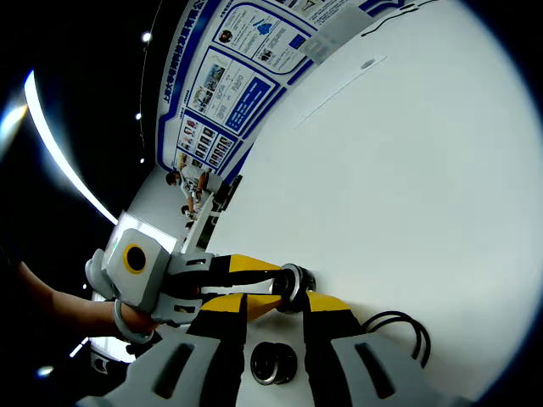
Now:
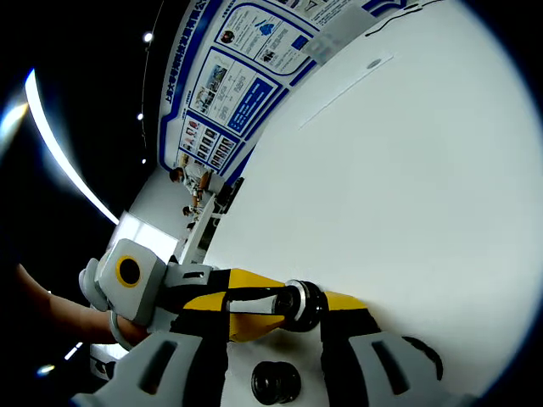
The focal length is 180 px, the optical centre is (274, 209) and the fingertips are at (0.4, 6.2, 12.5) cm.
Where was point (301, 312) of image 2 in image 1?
[296, 292]
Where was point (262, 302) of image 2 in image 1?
[260, 285]
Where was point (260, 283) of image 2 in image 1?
[258, 267]
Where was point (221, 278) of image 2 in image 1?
[221, 264]
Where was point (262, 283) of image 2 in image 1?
[260, 267]
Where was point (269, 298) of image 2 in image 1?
[266, 282]
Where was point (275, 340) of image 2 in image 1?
[273, 321]
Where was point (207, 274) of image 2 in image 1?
[209, 260]
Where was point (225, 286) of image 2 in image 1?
[226, 270]
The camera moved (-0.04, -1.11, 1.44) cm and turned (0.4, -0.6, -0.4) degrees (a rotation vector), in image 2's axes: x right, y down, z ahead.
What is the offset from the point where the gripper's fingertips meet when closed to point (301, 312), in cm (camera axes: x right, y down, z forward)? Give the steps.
Match in image 1: (296, 292)
Lens distortion: too large to triangulate
Depth by eye: about 11.0 cm
Right of the camera: about 1.9 cm
Down from the camera: about 7.2 cm
Offset = (right, down, depth) - fingertips = (1.9, 7.2, 11.0) - (0.4, 6.2, 12.5) = (1.5, 1.0, -1.5) cm
Would closing now pinch that exact spot? maybe
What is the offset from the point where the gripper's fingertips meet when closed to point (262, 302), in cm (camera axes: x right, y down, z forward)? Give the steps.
Match in image 1: (260, 285)
Lens distortion: too large to triangulate
Depth by eye: about 18.6 cm
Right of the camera: about -1.4 cm
Down from the camera: about 10.7 cm
Offset = (right, down, depth) - fingertips = (-1.4, 10.7, 18.6) - (0.4, 6.2, 12.5) = (-1.8, 4.5, 6.1) cm
Would closing now pinch that exact spot? no
